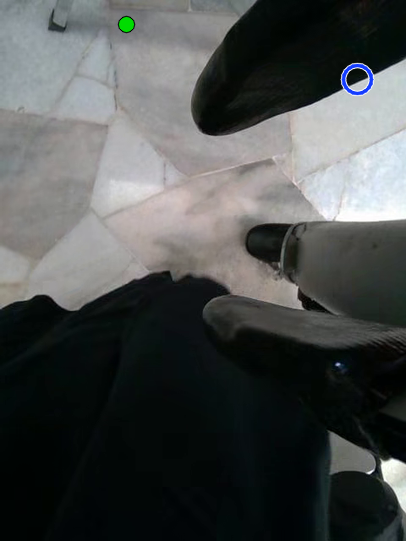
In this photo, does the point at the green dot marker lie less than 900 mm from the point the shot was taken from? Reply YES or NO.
YES
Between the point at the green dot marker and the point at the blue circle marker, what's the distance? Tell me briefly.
Straight line: 636 mm.
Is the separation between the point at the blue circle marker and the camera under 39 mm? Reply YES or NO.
NO
